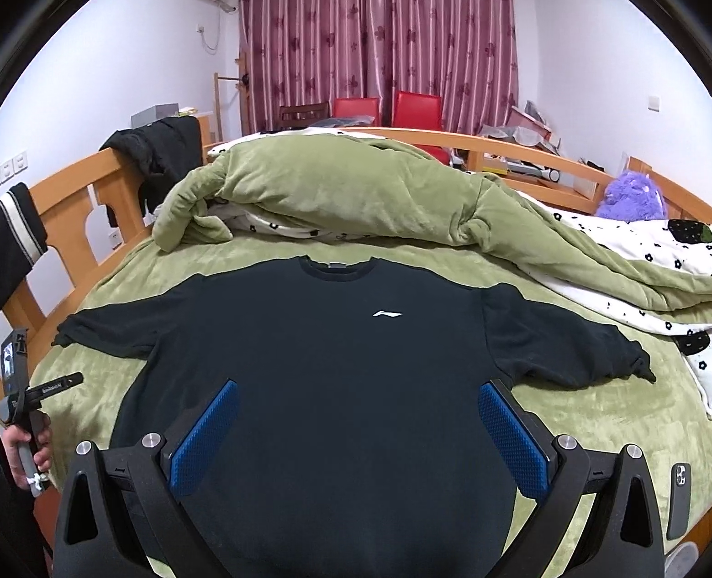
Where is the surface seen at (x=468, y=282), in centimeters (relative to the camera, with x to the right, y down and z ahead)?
(24.0, -1.5, 57.0)

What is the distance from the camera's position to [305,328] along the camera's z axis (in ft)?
1.507

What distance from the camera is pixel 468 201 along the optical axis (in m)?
0.651

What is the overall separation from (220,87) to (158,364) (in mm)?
2341

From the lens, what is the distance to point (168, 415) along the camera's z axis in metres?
0.302

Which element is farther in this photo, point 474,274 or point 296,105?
point 296,105

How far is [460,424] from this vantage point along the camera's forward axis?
308mm

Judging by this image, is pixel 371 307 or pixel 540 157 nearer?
pixel 371 307

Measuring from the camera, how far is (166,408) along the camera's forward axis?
0.310m

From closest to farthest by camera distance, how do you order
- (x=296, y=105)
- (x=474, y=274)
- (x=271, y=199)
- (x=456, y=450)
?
1. (x=456, y=450)
2. (x=474, y=274)
3. (x=271, y=199)
4. (x=296, y=105)

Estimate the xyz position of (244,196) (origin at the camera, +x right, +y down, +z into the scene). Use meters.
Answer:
(-0.291, -0.244, 0.670)

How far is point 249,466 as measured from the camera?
0.868ft

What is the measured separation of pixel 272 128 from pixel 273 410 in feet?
8.093

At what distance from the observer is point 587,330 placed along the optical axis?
39.6 centimetres

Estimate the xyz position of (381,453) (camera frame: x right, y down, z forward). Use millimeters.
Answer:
(29, 190, 285)

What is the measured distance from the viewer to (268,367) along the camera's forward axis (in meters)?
0.393

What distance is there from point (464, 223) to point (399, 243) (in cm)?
17.5

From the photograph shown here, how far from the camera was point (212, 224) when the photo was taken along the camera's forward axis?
73.1 centimetres

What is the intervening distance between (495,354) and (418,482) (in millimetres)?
236

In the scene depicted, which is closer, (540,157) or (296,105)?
(540,157)

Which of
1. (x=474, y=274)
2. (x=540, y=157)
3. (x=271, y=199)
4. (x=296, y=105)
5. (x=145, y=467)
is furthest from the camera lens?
(x=296, y=105)

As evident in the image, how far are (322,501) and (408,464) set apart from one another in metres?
0.107

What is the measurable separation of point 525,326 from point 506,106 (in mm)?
2339
